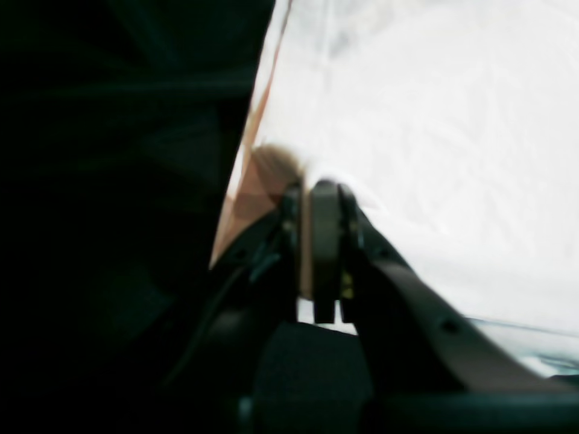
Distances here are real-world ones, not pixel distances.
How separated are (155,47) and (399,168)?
155 millimetres

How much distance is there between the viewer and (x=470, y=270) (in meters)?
0.17

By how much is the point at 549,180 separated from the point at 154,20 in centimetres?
26.3

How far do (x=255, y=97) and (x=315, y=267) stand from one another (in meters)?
0.13

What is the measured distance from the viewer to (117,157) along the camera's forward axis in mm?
179

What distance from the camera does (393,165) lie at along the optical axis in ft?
0.64

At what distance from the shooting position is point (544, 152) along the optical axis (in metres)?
0.21

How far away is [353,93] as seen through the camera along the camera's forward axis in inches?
7.84

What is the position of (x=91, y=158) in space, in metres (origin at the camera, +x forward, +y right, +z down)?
(0.177, -0.102, -0.030)

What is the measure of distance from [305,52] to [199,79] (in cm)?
6.5

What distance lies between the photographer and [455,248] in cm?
17.6

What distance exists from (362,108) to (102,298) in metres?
0.18

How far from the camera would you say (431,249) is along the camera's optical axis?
0.570 ft

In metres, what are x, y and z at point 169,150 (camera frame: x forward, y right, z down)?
(0.182, -0.064, -0.035)

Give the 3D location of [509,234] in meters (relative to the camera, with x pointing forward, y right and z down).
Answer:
(0.196, 0.139, 0.011)

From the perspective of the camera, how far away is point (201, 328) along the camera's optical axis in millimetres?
63

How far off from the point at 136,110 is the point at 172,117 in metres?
0.02

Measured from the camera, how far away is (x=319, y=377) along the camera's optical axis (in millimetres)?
172
